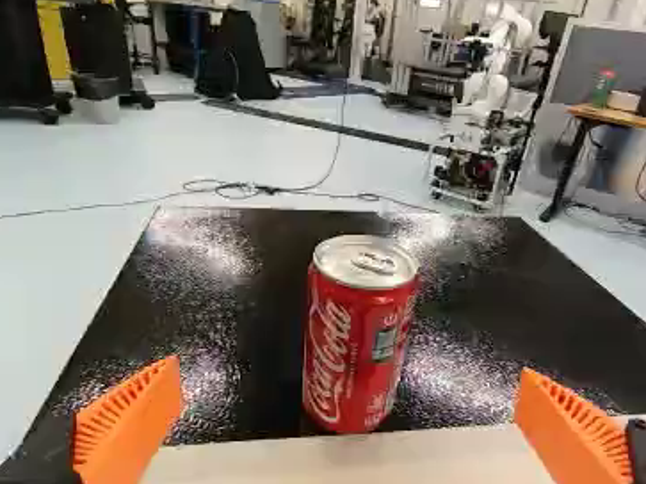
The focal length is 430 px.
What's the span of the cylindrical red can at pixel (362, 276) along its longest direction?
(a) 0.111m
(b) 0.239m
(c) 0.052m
a
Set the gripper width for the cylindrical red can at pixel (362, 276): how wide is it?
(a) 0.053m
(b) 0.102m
a
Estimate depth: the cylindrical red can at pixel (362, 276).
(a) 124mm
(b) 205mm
b
